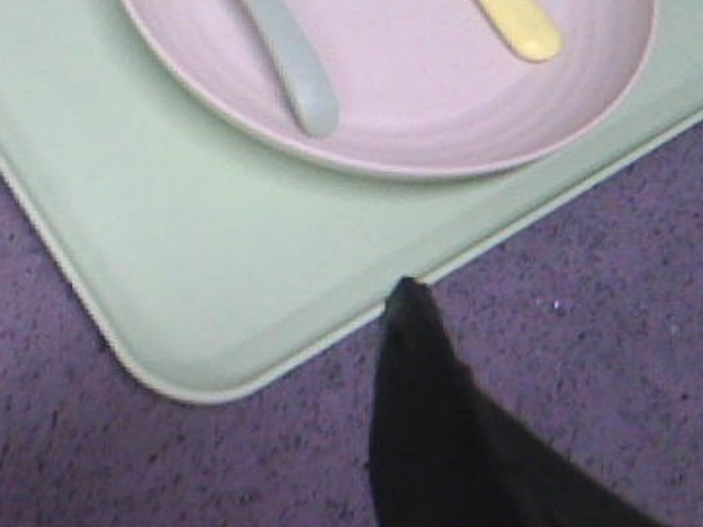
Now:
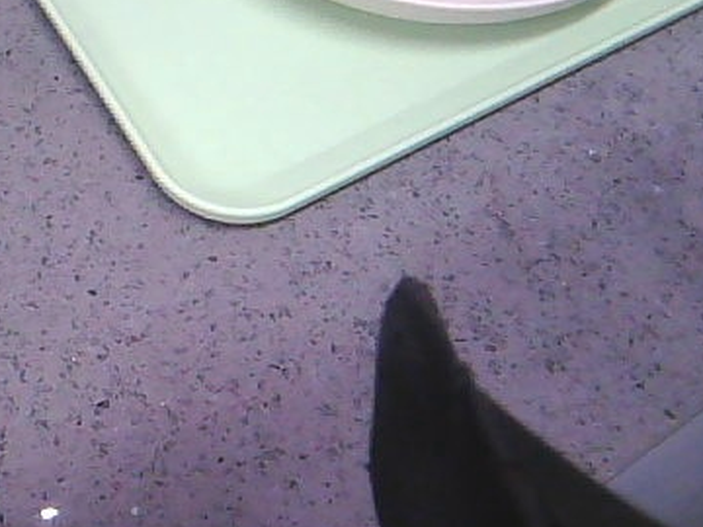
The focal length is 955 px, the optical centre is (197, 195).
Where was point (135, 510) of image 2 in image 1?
out of view
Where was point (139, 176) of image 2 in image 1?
[101, 348]
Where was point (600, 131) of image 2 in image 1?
[564, 281]
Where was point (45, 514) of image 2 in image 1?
out of view
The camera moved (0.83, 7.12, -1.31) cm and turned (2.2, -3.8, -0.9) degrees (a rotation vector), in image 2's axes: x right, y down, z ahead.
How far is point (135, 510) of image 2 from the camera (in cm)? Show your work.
Same point in image 1: out of view, so can't triangulate
Estimated depth ≈ 27.8 cm
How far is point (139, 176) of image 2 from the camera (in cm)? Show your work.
Same point in image 1: (101, 348)
Lens distortion: small
Without the rotation = (101, 348) rotated by (-2.2, 3.8, 0.9) degrees = (162, 384)
Parallax in y = 384 - 176 = 208 px
Pixels from centre = 384 - 195 = 189 px
Depth = (focal length · move down - pixels from centre · move ahead) / parallax = (955 · 7.12 - 189 · (-1.31)) / 208 = (6799.6 - (-247.59)) / 208 = 7047.19 / 208 = 33.9 cm
